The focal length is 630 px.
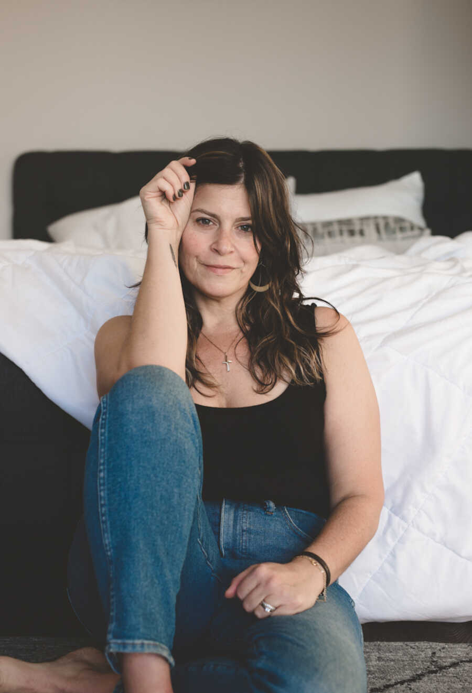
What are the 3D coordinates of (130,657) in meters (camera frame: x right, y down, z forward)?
(-0.13, 0.38, 0.78)

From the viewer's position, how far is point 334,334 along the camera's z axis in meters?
1.23

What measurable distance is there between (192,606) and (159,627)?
0.19 meters

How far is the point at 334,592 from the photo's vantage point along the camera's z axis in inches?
39.7

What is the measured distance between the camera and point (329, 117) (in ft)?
10.8

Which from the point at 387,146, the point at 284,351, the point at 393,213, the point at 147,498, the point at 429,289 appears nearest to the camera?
the point at 147,498

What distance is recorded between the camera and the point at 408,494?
1.25 metres

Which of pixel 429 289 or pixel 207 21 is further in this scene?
pixel 207 21

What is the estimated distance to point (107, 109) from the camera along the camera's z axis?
10.4 ft

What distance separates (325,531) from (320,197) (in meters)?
2.08

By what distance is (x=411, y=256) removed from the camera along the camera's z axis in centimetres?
201

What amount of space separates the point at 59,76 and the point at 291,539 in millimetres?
2809

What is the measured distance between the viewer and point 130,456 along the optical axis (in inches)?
33.6

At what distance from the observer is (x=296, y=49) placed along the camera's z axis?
3.21 m

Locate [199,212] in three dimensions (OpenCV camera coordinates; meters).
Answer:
(-0.07, -0.27, 1.27)

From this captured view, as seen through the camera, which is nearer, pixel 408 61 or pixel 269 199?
pixel 269 199

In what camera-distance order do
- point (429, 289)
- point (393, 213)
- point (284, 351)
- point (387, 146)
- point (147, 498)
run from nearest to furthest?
1. point (147, 498)
2. point (284, 351)
3. point (429, 289)
4. point (393, 213)
5. point (387, 146)

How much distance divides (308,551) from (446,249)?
130 centimetres

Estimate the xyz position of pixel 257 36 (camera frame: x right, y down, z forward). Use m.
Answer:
(0.11, -1.55, 3.19)

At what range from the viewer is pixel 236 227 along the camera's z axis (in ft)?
4.19

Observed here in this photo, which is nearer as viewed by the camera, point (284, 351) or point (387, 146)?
point (284, 351)

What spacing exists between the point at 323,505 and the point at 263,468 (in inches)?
5.4

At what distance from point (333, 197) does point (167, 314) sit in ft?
6.35
